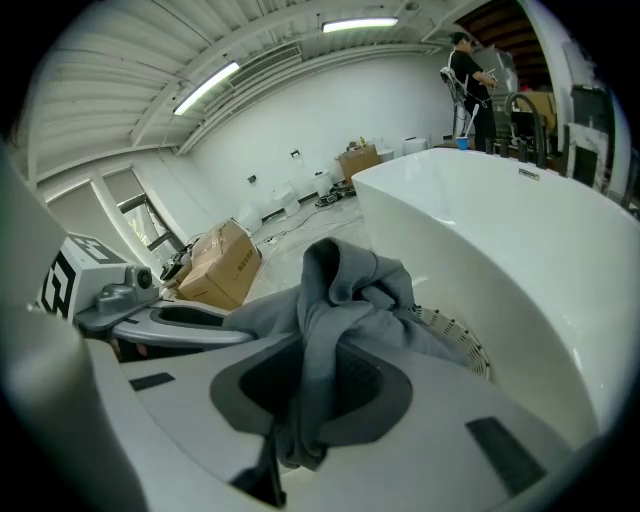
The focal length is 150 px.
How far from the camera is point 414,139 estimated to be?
7.660 ft

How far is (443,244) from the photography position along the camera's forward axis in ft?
0.87

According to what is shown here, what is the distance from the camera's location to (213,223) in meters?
3.01

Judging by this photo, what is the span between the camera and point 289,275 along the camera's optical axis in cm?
139.8

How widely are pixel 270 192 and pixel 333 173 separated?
152.0 cm

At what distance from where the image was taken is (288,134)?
2.58 m

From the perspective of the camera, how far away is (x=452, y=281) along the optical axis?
27.1cm

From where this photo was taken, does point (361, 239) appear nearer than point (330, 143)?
Yes

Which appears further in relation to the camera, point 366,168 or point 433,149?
point 366,168

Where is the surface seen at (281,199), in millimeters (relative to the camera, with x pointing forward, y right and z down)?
(2738, -656, -1183)

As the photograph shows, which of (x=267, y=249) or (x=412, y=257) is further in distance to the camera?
(x=267, y=249)

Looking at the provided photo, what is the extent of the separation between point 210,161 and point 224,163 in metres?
0.39

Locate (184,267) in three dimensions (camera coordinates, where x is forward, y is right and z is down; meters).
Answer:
(1.476, -1.569, 0.074)

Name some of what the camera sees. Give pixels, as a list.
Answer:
- cloth [329, 299]

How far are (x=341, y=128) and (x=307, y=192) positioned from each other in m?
1.58

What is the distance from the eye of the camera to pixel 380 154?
2.33m

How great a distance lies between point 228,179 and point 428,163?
3.86m

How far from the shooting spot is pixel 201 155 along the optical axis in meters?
2.62
